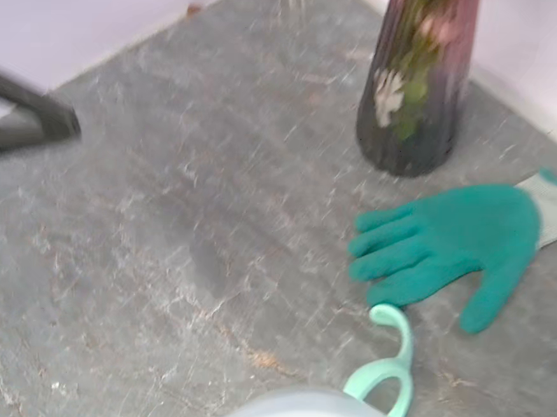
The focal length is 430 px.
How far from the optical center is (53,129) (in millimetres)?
188

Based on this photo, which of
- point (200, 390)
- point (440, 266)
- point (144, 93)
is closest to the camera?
point (200, 390)

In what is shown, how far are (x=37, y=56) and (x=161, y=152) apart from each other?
0.223 m

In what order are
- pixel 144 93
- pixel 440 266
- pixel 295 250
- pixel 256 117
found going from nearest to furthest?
pixel 440 266, pixel 295 250, pixel 256 117, pixel 144 93

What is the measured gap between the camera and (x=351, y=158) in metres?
0.447

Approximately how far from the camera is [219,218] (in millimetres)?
423

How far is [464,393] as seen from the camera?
316mm

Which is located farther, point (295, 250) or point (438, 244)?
point (295, 250)

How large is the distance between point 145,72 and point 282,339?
0.359 meters

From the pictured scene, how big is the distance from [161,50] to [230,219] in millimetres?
259

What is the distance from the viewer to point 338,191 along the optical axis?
1.400ft

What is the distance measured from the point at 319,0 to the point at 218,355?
45.3 cm

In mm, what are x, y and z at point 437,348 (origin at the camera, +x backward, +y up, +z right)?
(-336, -107, 131)

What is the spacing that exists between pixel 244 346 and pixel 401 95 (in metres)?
0.238

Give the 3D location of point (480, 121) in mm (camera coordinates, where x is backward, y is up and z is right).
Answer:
(-457, 85, 218)

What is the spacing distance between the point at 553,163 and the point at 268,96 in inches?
12.10

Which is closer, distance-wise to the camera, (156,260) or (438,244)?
(438,244)

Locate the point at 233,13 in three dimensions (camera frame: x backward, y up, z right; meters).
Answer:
(-0.591, 0.236, -0.056)

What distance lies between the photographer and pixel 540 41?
435mm

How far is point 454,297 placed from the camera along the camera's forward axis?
1.173ft

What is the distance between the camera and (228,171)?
1.485 ft

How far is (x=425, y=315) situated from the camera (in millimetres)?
351

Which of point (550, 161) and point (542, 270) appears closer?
point (542, 270)
